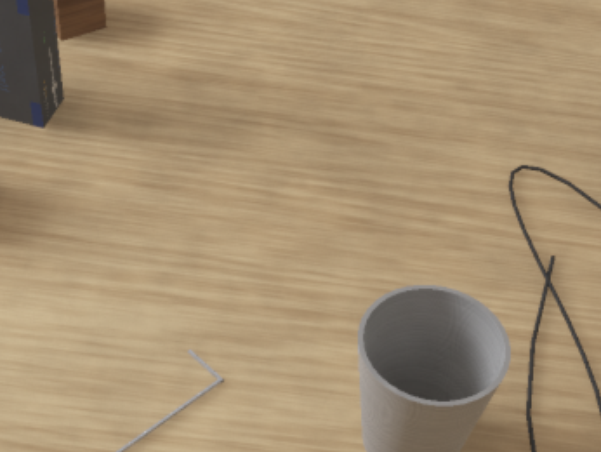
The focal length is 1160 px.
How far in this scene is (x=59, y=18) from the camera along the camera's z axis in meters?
0.915

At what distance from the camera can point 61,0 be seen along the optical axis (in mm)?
905

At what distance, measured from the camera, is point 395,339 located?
2.196 ft

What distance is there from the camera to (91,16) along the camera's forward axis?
0.931 m

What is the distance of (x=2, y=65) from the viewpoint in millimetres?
825

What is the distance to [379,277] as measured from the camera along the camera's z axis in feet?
2.553
